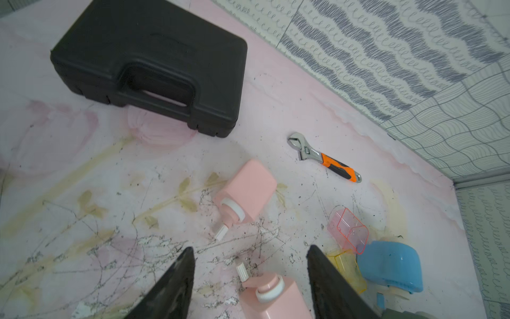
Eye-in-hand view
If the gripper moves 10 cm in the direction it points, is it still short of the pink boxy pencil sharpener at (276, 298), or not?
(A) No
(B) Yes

(A)

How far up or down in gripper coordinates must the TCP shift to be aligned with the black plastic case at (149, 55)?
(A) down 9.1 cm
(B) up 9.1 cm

(B)

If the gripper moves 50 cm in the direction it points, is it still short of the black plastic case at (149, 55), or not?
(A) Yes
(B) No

(B)

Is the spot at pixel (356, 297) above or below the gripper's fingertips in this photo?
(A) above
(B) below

(B)

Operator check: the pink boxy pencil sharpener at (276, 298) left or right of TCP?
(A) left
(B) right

(B)

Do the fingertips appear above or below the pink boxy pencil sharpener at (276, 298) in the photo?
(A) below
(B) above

(B)

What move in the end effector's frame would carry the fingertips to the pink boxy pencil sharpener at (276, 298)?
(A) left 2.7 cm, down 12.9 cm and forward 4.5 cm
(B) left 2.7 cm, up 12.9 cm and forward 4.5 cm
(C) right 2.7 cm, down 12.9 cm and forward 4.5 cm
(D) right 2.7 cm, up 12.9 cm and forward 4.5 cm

(C)

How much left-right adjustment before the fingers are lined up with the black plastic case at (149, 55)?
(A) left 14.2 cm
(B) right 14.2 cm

(A)

